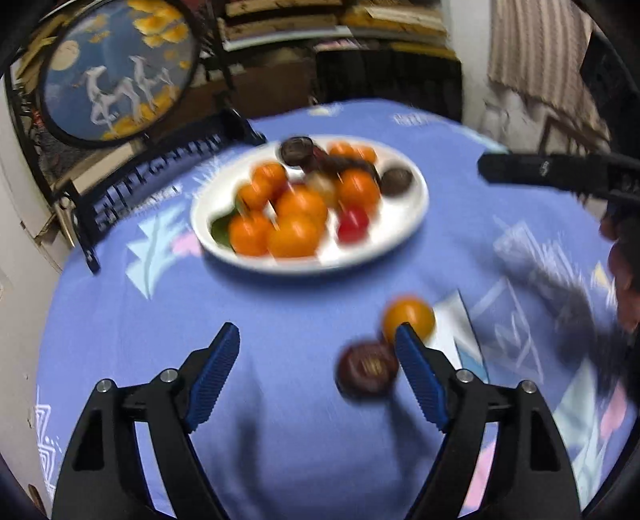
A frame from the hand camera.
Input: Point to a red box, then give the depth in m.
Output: No red box in view
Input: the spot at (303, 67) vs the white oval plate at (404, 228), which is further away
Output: spot at (303, 67)
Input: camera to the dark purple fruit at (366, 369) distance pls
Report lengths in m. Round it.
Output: 0.13
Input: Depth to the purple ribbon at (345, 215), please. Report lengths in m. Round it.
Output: No purple ribbon in view
